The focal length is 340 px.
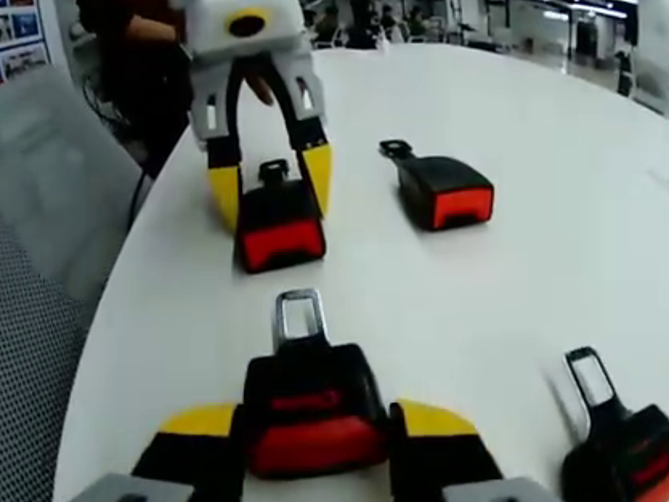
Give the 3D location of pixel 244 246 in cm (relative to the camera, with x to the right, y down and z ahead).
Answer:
(-5.1, -0.3, 18.7)

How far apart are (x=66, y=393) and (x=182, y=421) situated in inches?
5.60

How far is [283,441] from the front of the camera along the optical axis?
9.6cm

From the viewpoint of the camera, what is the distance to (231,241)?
8.89 inches

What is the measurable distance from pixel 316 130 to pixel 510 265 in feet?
0.506

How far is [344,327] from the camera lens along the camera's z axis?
0.527 ft

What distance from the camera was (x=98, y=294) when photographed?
0.702 ft

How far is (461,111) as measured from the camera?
0.429m

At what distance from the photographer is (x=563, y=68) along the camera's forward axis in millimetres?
4073

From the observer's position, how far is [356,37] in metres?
1.333

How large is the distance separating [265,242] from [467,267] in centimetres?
11.6

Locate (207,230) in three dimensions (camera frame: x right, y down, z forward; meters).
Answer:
(-0.094, -0.016, 0.240)

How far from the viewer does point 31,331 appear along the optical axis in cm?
14.2

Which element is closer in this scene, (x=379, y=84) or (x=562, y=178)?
(x=562, y=178)

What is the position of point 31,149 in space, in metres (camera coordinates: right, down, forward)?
(-0.241, -0.084, 0.181)

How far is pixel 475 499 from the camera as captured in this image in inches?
1.99

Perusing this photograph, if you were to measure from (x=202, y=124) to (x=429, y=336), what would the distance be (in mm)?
196

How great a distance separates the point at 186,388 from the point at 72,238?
0.173 metres

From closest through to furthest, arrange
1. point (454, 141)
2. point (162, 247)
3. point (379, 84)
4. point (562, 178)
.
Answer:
point (162, 247) < point (562, 178) < point (454, 141) < point (379, 84)

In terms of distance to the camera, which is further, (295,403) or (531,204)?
(531,204)

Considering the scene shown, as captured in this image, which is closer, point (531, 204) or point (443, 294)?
point (443, 294)

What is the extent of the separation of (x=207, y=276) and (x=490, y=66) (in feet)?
3.222

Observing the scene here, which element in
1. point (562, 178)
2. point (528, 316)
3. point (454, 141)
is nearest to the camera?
point (528, 316)
